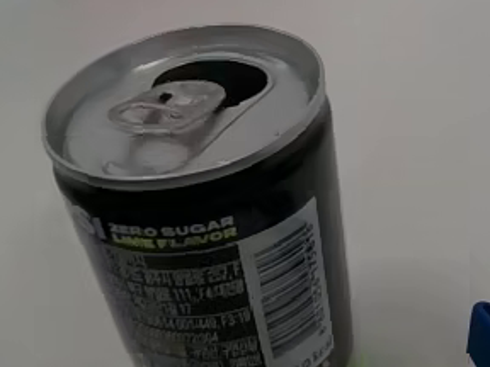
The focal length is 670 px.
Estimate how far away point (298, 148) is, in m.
0.107
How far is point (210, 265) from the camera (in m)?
0.110
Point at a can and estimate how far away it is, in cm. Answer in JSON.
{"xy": [208, 201], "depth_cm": 10.3}
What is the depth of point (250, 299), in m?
0.116
